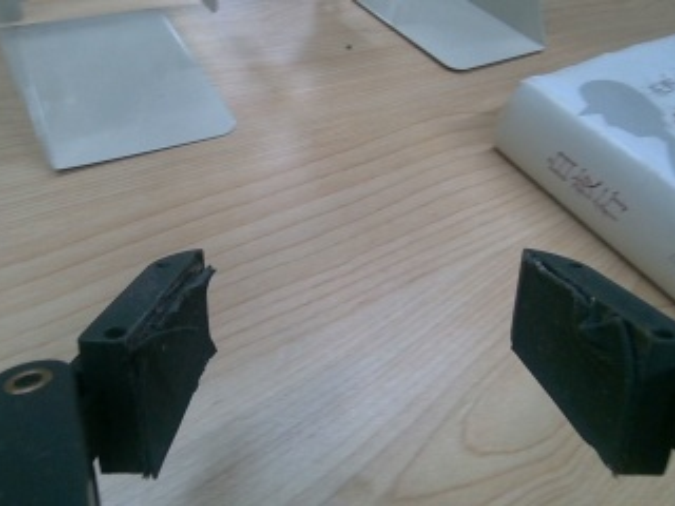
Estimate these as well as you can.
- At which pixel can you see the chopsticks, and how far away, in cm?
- No chopsticks in view, so I can't say.
- Depth reading at the spot at <290, 159> (cm)? A rough figure will do. Use a full sentence.
- From the viewpoint of this photo, the spot at <290, 159> is 21 centimetres away.
